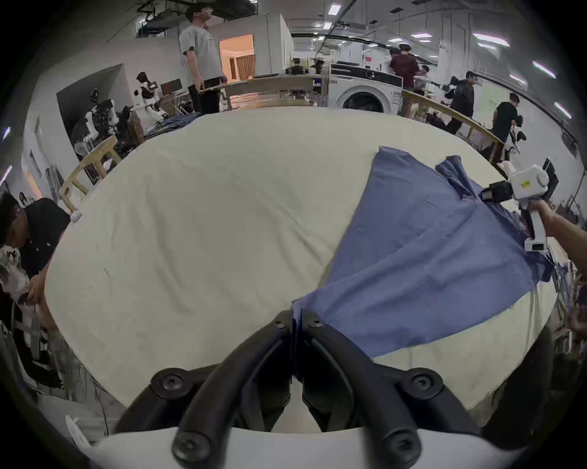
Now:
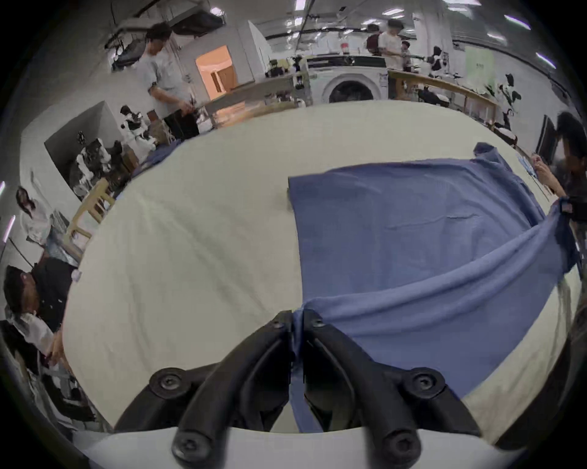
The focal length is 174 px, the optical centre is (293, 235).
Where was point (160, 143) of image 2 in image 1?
[169, 116]
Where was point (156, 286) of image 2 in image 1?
[183, 215]
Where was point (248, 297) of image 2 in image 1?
[282, 221]
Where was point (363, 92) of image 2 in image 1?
[374, 105]
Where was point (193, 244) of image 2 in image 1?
[227, 185]
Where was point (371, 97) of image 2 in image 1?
[382, 111]
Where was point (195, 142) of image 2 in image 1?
[216, 117]
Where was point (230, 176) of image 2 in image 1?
[259, 145]
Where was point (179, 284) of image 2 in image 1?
[212, 212]
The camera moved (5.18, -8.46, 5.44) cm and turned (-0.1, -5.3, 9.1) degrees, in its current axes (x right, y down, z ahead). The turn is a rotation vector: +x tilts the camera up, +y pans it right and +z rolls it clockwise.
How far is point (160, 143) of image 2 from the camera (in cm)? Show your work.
Match in image 1: (169, 116)
Lens distortion: too large to triangulate
Depth by eye ≈ 242.8 cm
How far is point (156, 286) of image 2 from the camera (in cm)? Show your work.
Match in image 1: (183, 215)
Lens distortion: too large to triangulate
Depth by eye ≈ 20.2 cm
